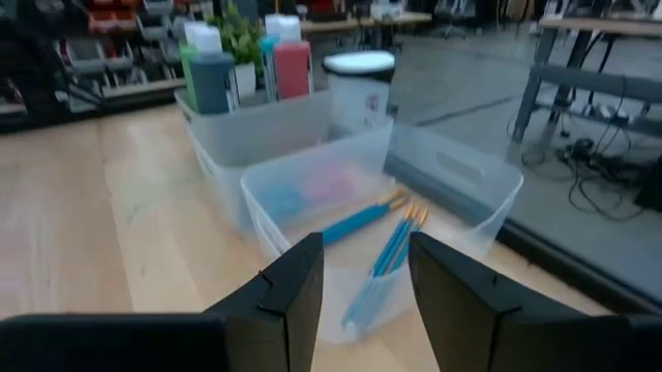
For the brushes located at (395, 245) and the point at (495, 150), whose distance to the camera is larger?
The point at (495, 150)
I want the depth gap: how far behind the point at (214, 168) is the point at (561, 191)?
161.6 centimetres
From this vantage point, how far off is the point at (339, 219)?
34.1 centimetres
I'd like the distance from the camera to the point at (482, 244).
27.5 centimetres
How far is the point at (482, 244) located from the point at (553, 191)?
200.1 centimetres
